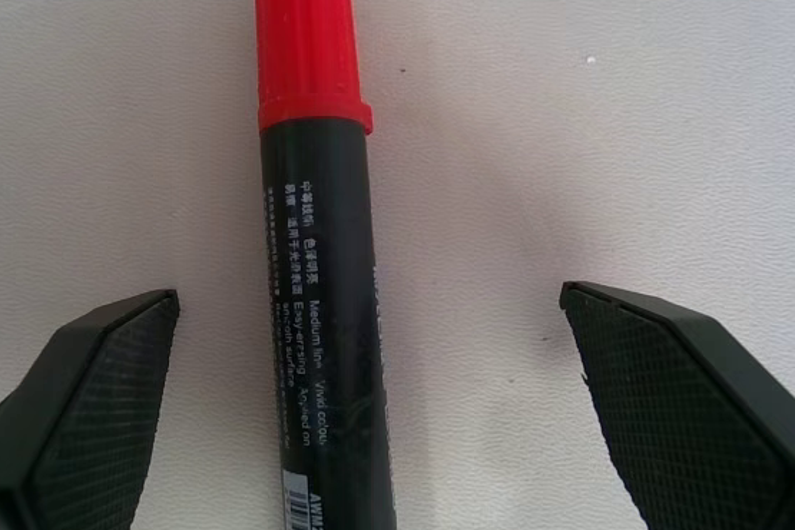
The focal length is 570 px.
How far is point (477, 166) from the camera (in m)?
0.103
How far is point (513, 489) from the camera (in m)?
0.098
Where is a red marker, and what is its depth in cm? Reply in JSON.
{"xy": [315, 118], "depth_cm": 8.8}
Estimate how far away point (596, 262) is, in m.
0.102
